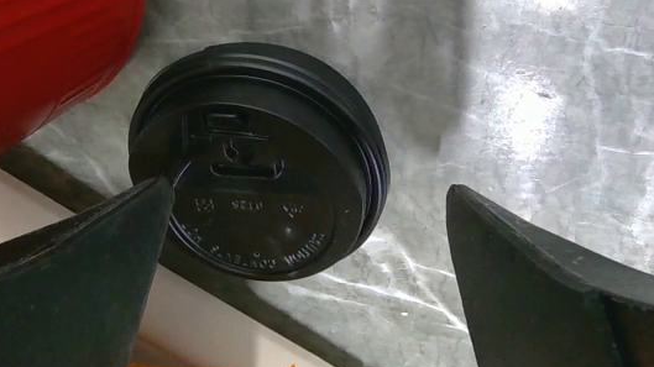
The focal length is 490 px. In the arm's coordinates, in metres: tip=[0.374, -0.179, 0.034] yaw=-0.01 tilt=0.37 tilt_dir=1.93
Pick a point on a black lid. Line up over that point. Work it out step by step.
Black lid: at (266, 141)
Where the gripper would land: (307, 192)
Gap right in the picture ≈ -0.012 m
Gap up in the picture ≈ 0.018 m
Picture right, in the arm's axes = (cos(yaw), sin(yaw)) = (cos(-0.01), sin(-0.01)) = (1.000, -0.010)
Picture up, in the arm's axes = (-sin(yaw), cos(yaw)) = (0.010, 1.000)
Move = gap right × picture right + gap up × picture up = -0.012 × (1.000, -0.010) + 0.018 × (0.010, 1.000) = (-0.012, 0.018) m
Target = tip + move = (0.374, -0.179) + (-0.012, 0.018) = (0.362, -0.161) m
Length of the move = √((-0.012)² + 0.018²) = 0.022 m
Lined up already (within 0.02 m)? 0.022 ≥ 0.02, so no
